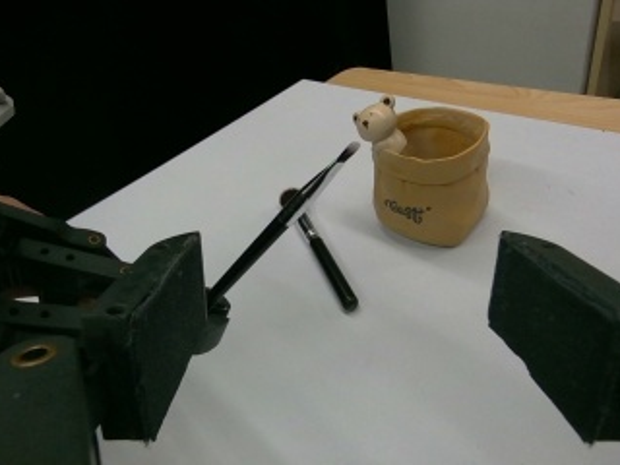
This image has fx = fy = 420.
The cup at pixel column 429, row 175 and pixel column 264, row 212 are 179 mm apart.
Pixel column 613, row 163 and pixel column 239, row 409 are 332 mm apart.
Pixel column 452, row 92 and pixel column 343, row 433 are 441 mm apart.
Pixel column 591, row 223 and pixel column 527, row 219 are 40 mm apart.
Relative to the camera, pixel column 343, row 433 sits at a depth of 226 mm.
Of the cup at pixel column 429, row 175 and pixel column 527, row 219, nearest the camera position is the cup at pixel column 429, row 175.
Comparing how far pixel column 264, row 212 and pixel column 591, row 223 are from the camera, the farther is pixel column 264, row 212.
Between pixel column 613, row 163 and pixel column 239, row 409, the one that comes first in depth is pixel column 239, row 409.
